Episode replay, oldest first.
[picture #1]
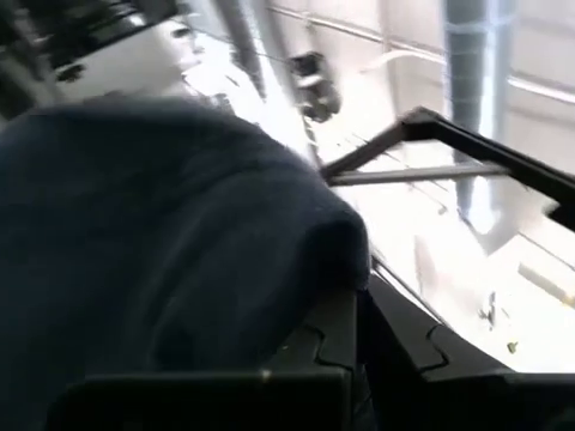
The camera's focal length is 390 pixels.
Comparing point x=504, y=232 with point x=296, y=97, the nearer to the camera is point x=504, y=232.
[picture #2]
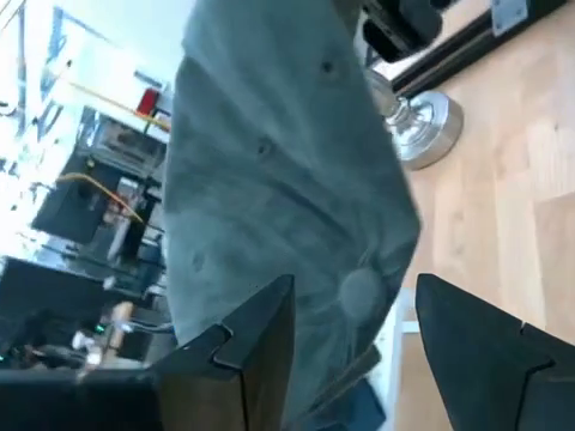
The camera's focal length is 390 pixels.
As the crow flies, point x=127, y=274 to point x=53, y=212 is 0.7 metres.
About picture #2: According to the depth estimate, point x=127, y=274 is 3.0 metres from the camera.
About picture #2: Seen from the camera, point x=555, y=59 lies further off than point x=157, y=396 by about 0.5 metres.
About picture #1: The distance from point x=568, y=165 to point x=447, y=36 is 1.1 metres.
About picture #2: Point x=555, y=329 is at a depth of 0.4 metres.
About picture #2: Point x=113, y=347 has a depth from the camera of 2.4 metres.
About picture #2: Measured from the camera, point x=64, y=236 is 2.8 metres away.
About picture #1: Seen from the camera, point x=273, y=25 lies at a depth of 4.2 metres.
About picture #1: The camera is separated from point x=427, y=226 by 3.7 metres.
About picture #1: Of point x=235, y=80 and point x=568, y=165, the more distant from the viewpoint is point x=235, y=80.
